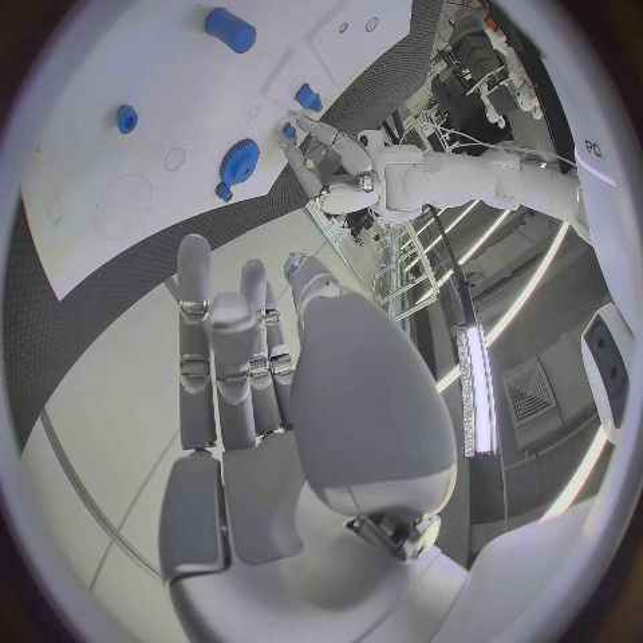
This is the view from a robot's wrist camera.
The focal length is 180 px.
Input: Is point (x=168, y=288) more remote from the camera than point (x=249, y=212)?
Output: Yes
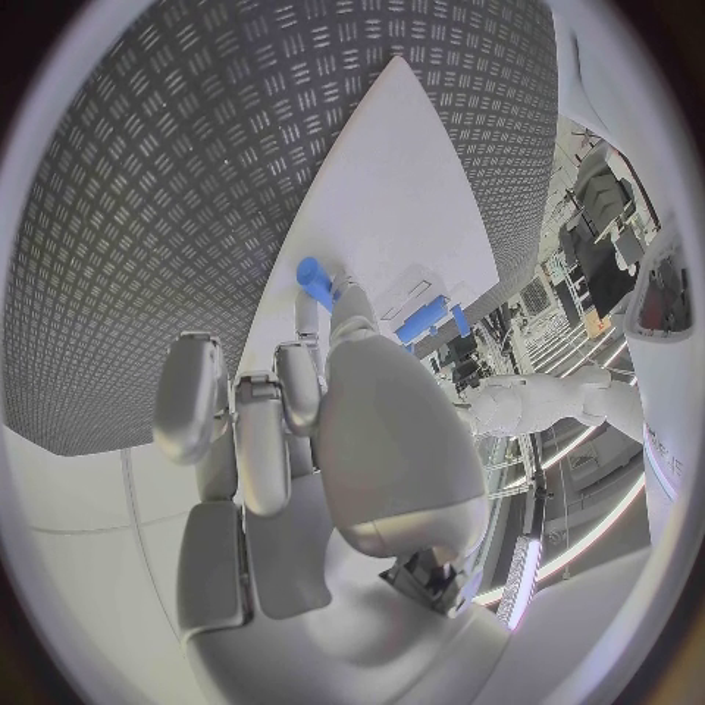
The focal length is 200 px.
Input: Is point (x=473, y=210) more remote from the camera than point (x=363, y=178)?
Output: Yes
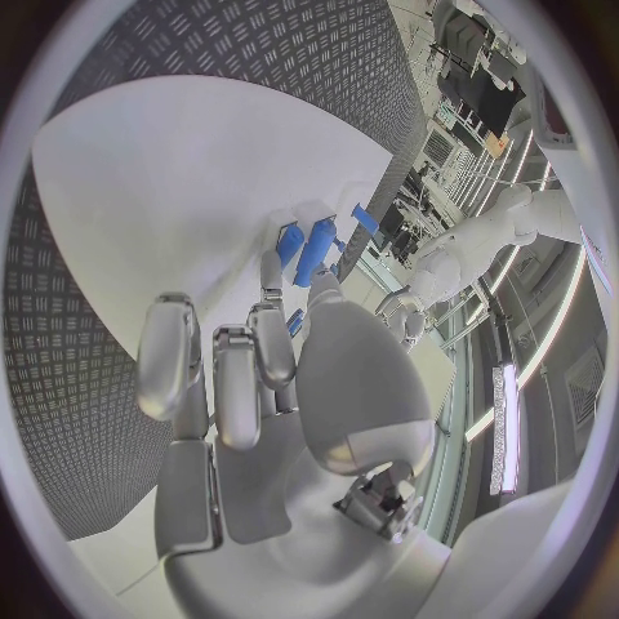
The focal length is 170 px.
Input: Is point (x=342, y=132) more remote from the camera than point (x=330, y=196)?
Output: No
